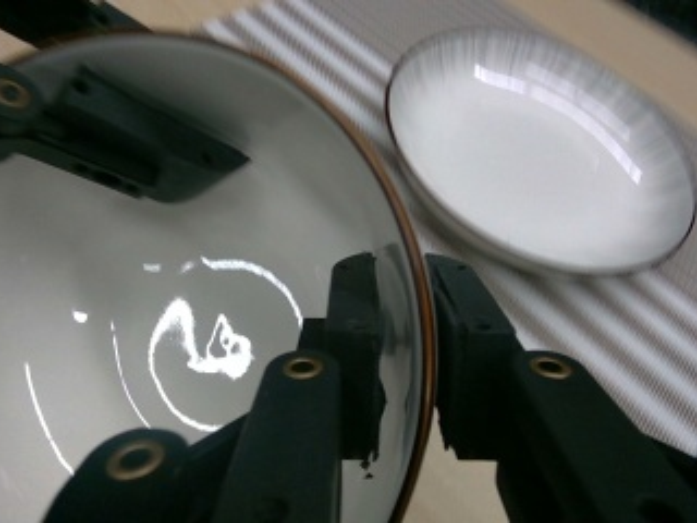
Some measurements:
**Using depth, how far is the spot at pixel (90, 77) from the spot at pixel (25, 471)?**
3.8 inches

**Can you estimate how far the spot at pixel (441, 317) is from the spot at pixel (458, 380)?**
0.4 inches

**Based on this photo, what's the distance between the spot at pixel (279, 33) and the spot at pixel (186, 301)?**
9.6 inches

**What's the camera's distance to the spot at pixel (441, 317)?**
3.1 inches

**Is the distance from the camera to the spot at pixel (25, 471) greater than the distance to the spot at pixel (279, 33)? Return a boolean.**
False

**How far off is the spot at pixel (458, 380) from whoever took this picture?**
2.8 inches

